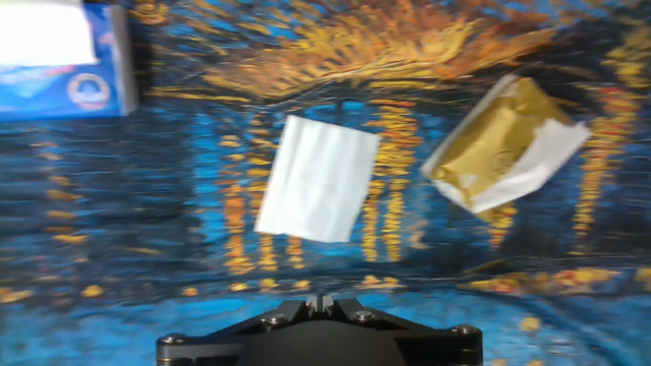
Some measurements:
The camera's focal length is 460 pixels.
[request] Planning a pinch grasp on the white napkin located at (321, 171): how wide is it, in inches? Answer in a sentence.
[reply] The width across the white napkin located at (321, 171) works out to 4.3 in.
